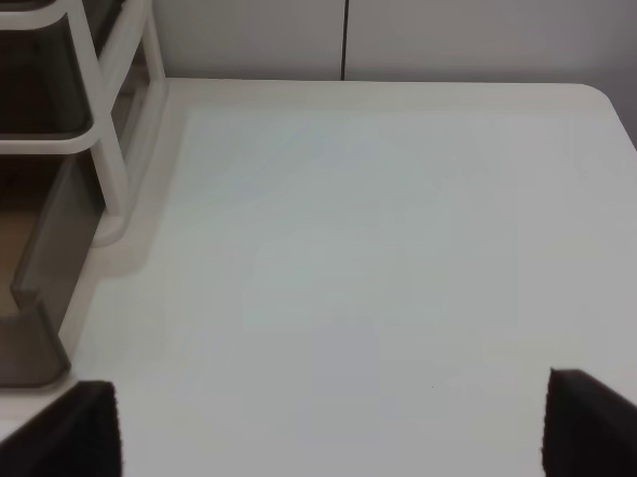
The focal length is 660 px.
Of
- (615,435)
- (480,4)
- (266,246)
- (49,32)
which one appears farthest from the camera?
(480,4)

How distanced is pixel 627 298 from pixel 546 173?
14.2 centimetres

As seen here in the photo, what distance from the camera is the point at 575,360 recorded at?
44.8 cm

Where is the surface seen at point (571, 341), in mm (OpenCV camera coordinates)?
(175, 71, 459)

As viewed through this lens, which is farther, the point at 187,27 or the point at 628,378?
the point at 187,27

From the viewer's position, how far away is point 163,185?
55.1cm

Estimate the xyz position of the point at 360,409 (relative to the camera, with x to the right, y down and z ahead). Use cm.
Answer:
(2.6, 10.8, 41.4)

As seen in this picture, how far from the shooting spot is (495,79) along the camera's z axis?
716 mm

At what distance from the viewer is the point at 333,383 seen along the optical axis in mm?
426

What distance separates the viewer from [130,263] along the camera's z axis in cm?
48.9

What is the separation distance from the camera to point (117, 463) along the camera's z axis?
11.8 cm

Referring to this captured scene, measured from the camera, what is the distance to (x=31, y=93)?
406 millimetres

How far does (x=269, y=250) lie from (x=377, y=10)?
0.30 metres

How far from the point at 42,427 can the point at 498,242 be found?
464mm

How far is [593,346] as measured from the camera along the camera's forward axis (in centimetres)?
45.7

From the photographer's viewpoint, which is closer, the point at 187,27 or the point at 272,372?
the point at 272,372

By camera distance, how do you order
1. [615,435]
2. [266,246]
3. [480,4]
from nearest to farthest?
[615,435] → [266,246] → [480,4]

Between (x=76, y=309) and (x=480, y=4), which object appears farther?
(x=480, y=4)

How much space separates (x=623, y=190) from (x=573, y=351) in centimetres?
19.2

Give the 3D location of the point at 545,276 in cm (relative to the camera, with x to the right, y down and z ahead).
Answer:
(17.1, 2.9, 50.0)

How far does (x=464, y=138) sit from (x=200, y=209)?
25.6 centimetres

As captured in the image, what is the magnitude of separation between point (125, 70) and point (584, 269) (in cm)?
38.2

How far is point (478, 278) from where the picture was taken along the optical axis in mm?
495
